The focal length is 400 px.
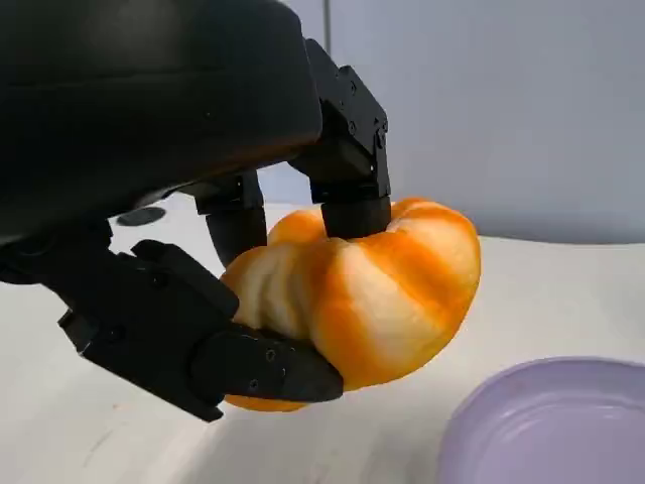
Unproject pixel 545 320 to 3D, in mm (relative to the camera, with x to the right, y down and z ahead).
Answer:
(161, 57, 292)

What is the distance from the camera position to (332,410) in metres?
0.244

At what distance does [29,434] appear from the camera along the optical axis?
235 mm

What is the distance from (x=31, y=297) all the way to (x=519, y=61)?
478 millimetres

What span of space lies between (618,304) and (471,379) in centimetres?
14.3

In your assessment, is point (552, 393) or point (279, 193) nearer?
point (552, 393)

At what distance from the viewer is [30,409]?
250mm

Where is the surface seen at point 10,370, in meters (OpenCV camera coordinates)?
(-0.226, 0.091, 0.280)

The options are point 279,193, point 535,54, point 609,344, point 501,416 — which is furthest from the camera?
point 279,193

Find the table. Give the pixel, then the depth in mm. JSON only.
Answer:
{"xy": [564, 292], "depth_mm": 317}

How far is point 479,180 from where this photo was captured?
39.6 cm

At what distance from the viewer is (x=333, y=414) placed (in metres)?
0.242

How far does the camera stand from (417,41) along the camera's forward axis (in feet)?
1.133

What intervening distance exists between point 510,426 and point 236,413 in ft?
0.516

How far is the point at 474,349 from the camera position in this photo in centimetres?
28.1

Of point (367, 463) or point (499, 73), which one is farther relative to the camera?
point (499, 73)

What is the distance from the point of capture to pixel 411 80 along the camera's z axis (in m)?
0.364

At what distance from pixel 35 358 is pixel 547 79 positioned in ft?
1.515

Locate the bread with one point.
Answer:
[364, 286]
